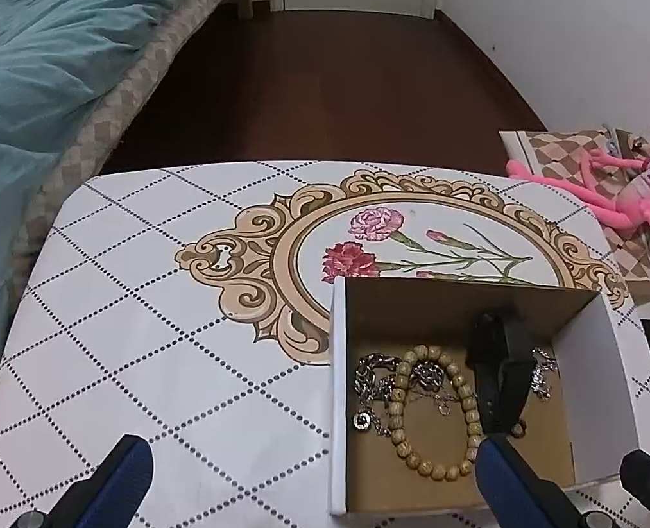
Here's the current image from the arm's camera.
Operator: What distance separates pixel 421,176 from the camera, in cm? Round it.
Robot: 37 cm
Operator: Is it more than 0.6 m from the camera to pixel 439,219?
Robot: no
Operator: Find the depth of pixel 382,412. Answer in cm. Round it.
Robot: 23 cm
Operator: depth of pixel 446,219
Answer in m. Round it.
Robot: 0.34 m
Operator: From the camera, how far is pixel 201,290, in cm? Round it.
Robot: 28 cm
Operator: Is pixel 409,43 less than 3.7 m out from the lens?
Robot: yes
